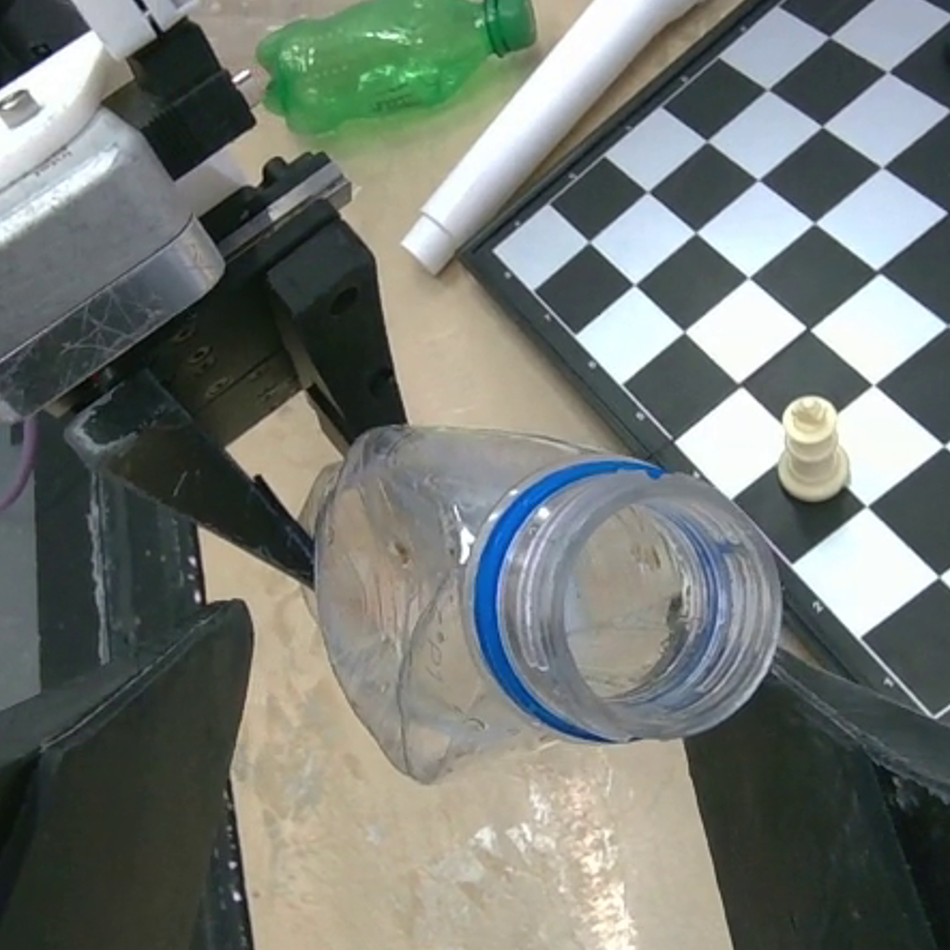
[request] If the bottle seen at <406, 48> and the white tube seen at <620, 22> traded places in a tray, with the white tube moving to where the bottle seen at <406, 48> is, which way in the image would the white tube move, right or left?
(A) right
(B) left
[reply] B
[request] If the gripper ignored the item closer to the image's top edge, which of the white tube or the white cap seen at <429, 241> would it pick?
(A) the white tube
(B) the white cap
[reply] B
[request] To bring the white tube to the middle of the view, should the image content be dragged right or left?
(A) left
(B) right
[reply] A
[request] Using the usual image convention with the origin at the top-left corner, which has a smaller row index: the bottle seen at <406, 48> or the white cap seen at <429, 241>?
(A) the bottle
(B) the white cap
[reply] A
